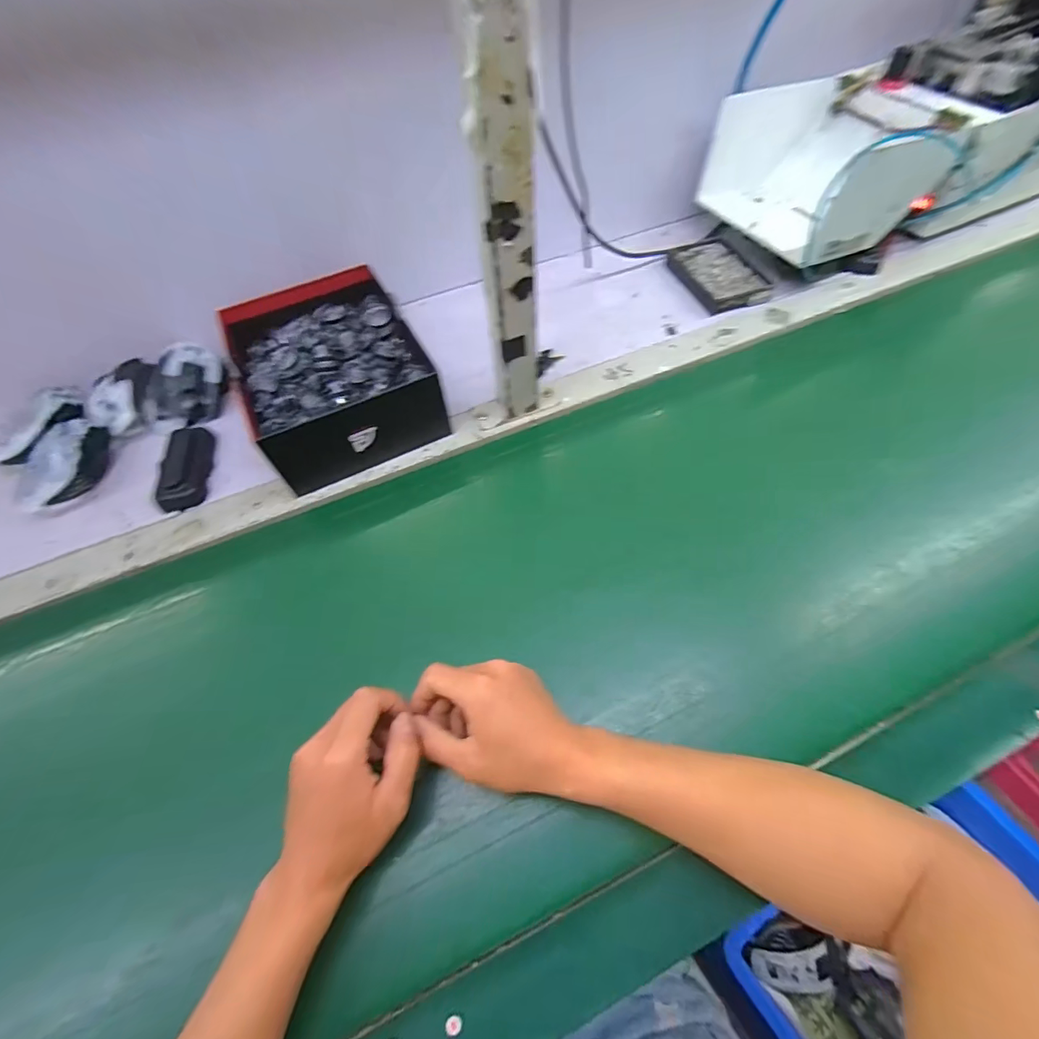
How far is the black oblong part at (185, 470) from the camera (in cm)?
51.6
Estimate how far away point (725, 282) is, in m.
0.63
